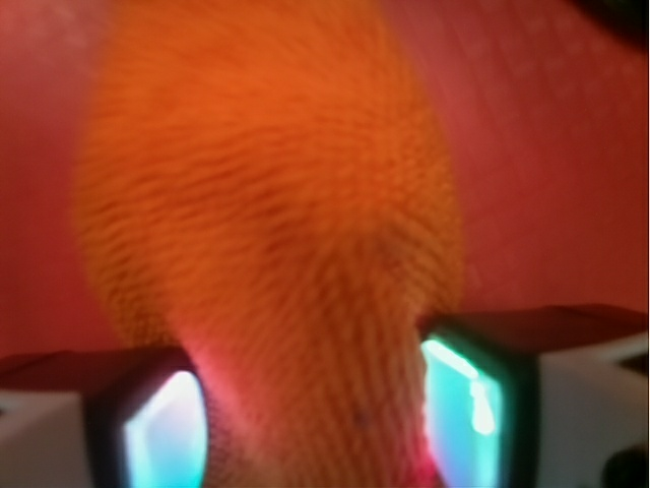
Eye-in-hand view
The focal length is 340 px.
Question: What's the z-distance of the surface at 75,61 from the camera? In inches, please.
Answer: 2.9 in.

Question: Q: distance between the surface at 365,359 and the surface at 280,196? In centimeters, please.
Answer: 4.0 cm.

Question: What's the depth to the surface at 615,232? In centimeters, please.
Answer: 8.7 cm.

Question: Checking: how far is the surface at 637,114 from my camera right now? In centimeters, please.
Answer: 8.4 cm.

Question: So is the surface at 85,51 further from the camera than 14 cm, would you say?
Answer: Nope.

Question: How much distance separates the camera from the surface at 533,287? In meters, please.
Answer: 0.087 m.

